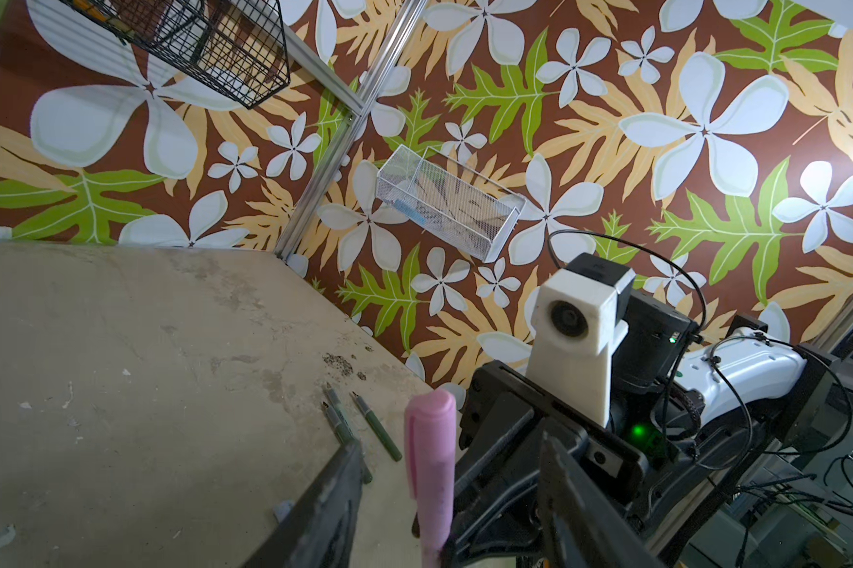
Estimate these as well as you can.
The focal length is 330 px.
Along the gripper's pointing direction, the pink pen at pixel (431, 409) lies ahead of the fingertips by 1 centimeter.
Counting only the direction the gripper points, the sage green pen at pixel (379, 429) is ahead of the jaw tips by 27 centimeters.
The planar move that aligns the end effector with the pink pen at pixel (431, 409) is 0 centimeters left and 1 centimeter up.
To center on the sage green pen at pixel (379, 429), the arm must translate left.
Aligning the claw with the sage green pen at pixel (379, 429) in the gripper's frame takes 10 centimeters left and 32 centimeters down.
